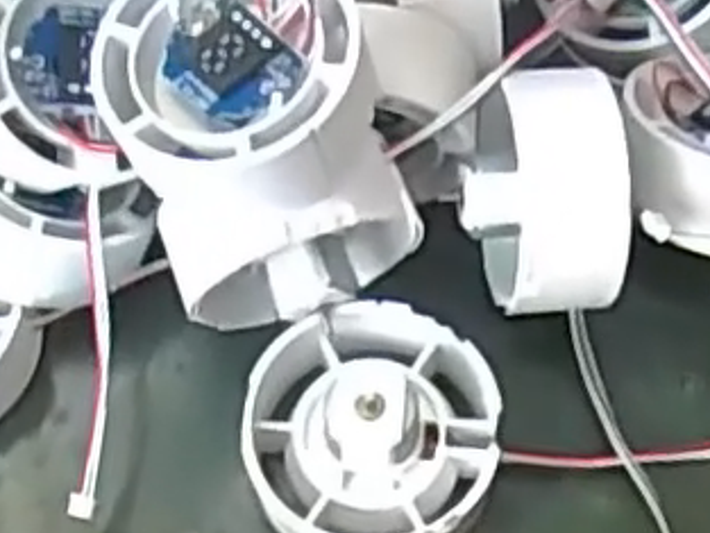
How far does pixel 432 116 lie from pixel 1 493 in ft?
0.42

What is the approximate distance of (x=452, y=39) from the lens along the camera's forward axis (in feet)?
1.00

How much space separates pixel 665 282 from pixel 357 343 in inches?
3.19

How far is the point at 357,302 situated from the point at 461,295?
0.111 feet

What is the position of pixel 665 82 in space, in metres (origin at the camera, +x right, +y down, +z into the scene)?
(0.072, -0.043, 0.315)

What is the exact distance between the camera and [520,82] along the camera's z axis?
29.3 cm

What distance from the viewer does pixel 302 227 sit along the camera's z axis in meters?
0.27

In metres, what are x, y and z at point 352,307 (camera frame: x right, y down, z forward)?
(-0.001, 0.009, 0.296)

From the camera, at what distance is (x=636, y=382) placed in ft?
1.03

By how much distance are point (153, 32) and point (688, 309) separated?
144 millimetres

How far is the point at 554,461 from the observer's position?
0.30m

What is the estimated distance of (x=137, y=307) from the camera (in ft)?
1.05

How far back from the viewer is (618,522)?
29.8 centimetres

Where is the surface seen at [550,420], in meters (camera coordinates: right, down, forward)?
(0.044, 0.035, 0.307)

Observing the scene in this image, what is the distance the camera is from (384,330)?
296 mm

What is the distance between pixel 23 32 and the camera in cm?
27.9
